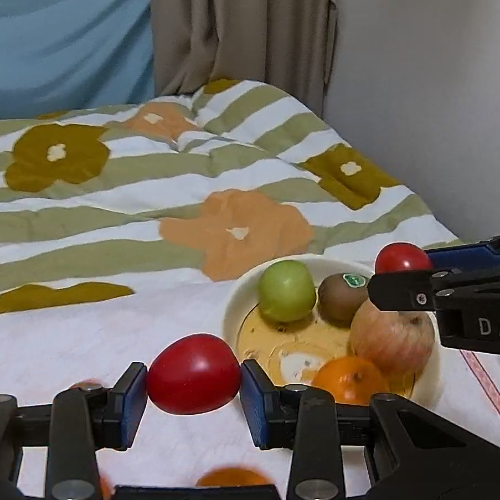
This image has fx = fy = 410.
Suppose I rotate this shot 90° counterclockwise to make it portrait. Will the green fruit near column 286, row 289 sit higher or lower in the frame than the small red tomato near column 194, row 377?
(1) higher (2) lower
(1) higher
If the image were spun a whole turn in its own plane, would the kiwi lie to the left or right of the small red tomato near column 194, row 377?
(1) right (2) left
(1) right
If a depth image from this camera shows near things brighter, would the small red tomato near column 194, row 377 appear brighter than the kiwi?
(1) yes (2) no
(1) yes
